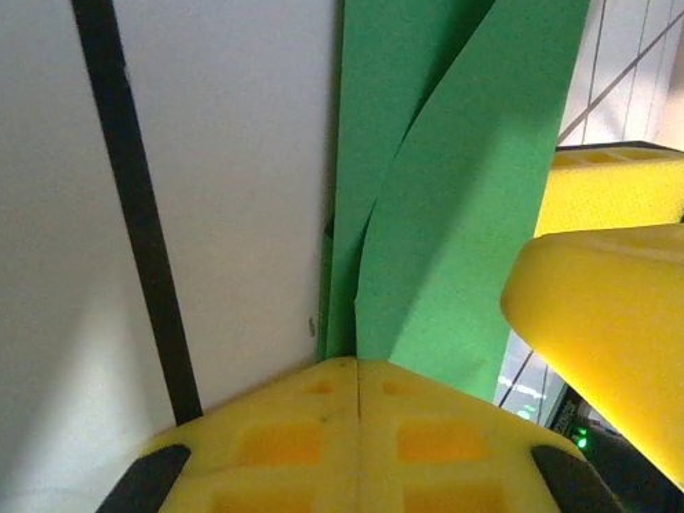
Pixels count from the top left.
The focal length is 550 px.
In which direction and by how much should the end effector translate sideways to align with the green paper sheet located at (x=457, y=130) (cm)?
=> 1.9 centimetres right
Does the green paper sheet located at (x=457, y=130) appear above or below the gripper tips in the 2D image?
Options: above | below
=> above
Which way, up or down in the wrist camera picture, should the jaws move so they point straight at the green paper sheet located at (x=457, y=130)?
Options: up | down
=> up
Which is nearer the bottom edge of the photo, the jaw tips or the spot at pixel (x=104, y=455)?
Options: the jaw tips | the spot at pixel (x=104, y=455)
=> the spot at pixel (x=104, y=455)
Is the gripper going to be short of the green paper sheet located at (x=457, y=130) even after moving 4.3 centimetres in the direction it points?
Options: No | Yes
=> No
